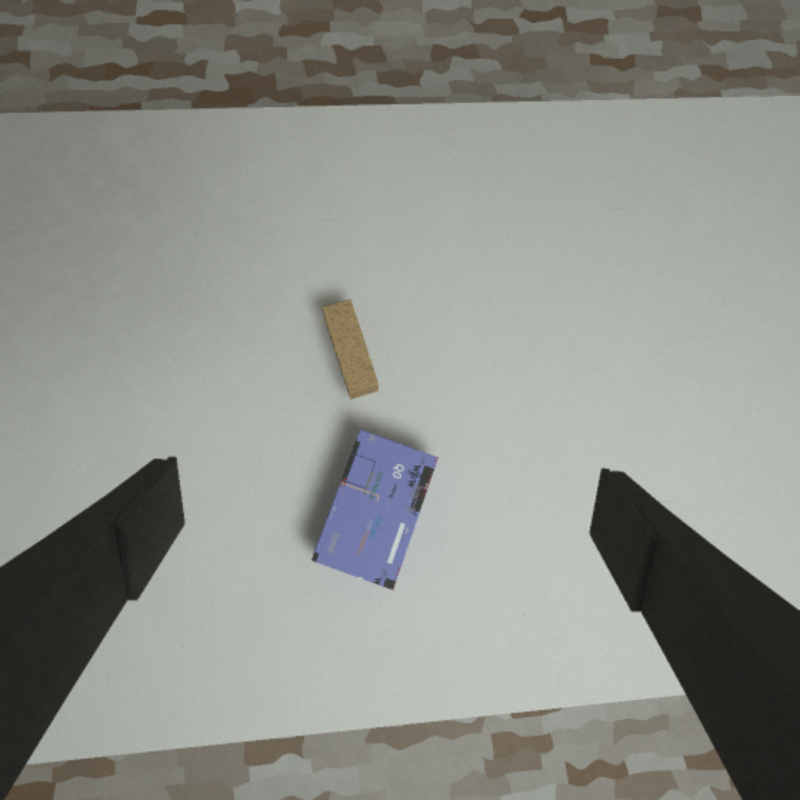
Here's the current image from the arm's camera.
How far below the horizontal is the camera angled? around 79°
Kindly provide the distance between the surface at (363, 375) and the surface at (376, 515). around 117 mm
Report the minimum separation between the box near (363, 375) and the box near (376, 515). around 33 mm
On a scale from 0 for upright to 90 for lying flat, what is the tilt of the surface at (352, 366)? around 90°
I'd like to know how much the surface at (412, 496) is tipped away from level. around 0°
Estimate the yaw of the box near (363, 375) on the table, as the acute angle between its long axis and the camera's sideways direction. around 72°
